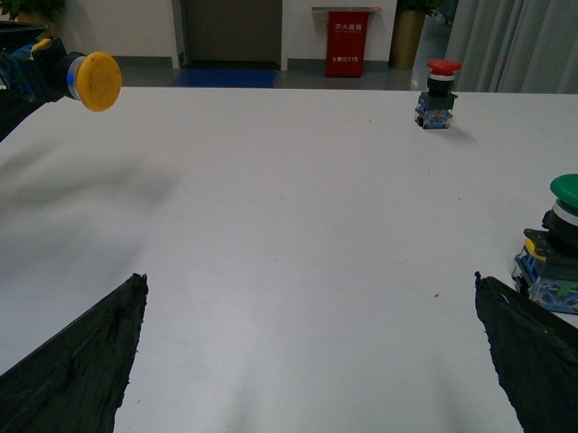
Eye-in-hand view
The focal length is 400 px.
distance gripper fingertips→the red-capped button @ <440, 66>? ~428 mm
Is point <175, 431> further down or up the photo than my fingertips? down
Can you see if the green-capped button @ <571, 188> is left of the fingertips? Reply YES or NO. NO
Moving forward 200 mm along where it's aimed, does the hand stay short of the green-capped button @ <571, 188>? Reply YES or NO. NO
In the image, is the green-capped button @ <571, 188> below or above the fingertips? above
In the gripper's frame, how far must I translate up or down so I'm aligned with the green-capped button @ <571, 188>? down: 25 mm
